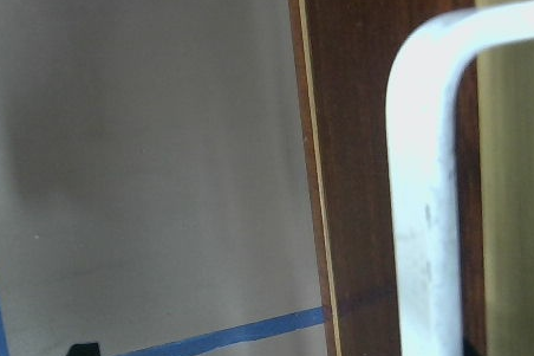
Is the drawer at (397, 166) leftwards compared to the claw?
No

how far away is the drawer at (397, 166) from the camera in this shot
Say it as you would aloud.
Five inches

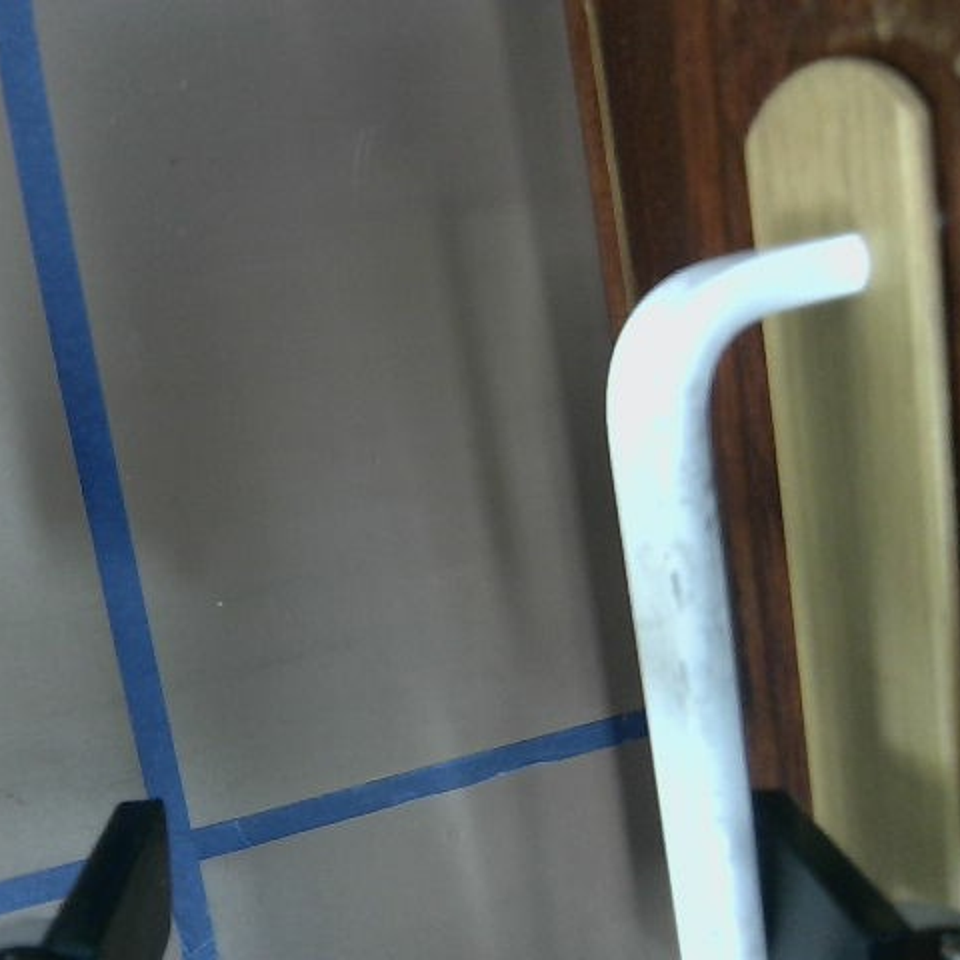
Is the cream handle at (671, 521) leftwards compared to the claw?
No

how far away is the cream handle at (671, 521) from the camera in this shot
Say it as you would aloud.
Five inches

